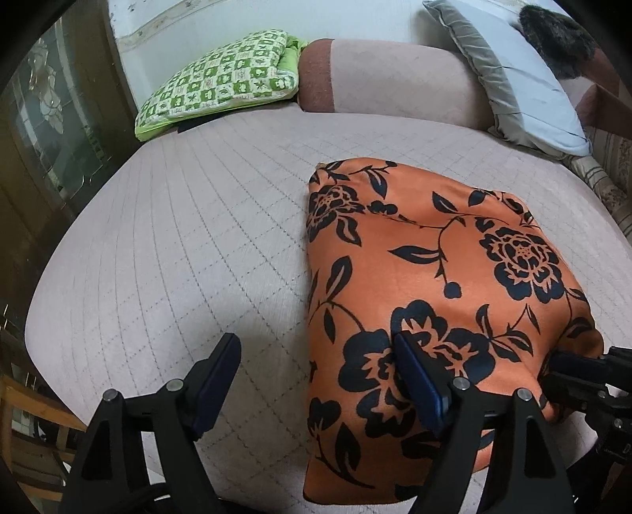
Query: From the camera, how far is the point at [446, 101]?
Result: 402 millimetres.
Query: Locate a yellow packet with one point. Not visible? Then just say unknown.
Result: unknown
